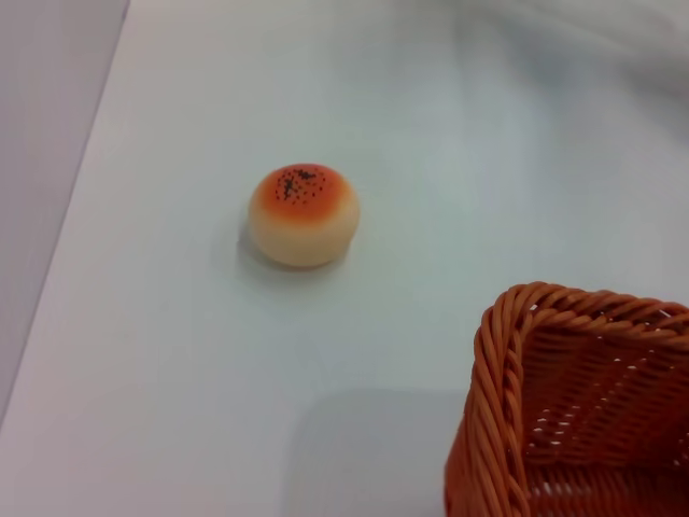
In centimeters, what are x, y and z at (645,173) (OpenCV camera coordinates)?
(23.2, -6.6, 49.9)

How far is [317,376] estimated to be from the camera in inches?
15.01

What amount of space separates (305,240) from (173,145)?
0.470ft

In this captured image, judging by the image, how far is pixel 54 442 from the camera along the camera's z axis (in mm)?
344

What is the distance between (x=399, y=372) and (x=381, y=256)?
83 mm

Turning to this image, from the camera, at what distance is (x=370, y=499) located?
1.133 ft

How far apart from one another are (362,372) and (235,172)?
0.569 ft

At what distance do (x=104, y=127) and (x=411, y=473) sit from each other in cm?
31.9

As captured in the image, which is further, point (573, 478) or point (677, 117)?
point (677, 117)

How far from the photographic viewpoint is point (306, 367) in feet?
1.259

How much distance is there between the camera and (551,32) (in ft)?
1.933

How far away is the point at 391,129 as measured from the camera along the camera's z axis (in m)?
0.501

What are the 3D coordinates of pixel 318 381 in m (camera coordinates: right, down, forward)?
(-0.011, 0.070, 0.379)

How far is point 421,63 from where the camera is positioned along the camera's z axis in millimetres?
551

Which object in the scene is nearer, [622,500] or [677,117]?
[622,500]

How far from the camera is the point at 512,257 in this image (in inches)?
17.42

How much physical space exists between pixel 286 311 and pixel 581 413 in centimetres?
17.5

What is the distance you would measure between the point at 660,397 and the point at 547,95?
303 millimetres

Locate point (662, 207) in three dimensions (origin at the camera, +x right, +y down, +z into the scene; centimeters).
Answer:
(23.6, -3.9, 48.1)

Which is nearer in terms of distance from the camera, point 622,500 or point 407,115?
point 622,500

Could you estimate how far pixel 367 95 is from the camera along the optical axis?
520 mm
